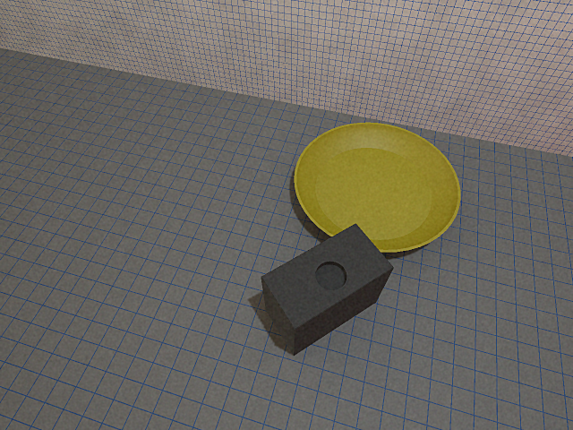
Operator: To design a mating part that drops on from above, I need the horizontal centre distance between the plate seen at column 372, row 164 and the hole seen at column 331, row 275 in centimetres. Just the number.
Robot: 12
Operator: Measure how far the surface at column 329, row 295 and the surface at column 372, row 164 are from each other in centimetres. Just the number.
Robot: 18
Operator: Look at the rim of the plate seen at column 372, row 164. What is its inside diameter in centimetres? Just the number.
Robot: 14
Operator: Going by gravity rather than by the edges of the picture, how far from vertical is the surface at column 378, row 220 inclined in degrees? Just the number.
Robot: 90
